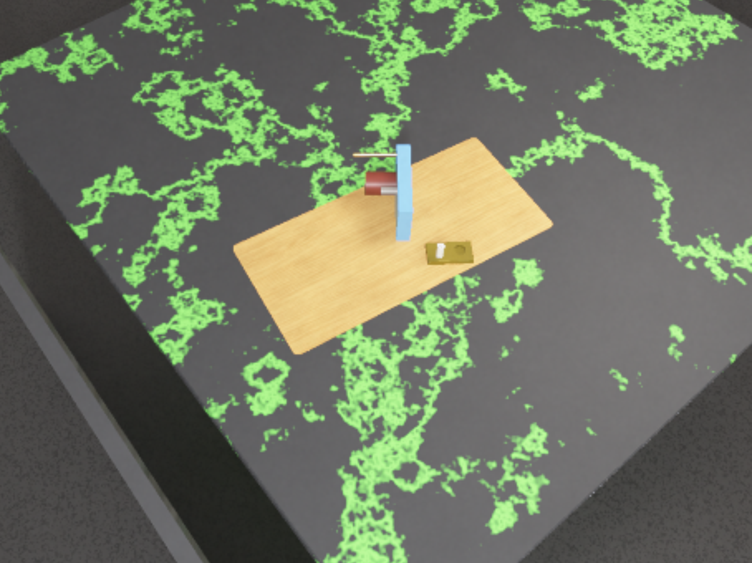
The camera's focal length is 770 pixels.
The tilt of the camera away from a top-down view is 32 deg.
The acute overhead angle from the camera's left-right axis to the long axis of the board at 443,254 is 4 deg.
